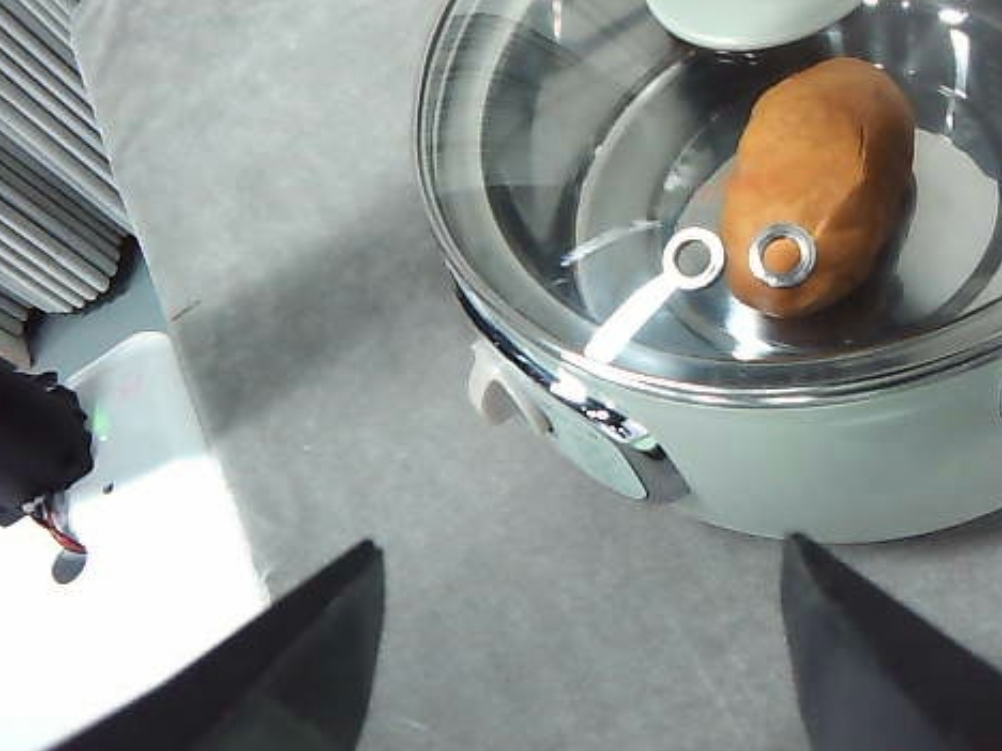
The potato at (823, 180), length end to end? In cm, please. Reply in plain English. The real-world length of the potato at (823, 180) comes to approximately 9.0 cm.
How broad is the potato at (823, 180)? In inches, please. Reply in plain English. The width of the potato at (823, 180) is 2.4 in.
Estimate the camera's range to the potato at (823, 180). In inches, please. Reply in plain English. The potato at (823, 180) sits 11.8 in from the camera.
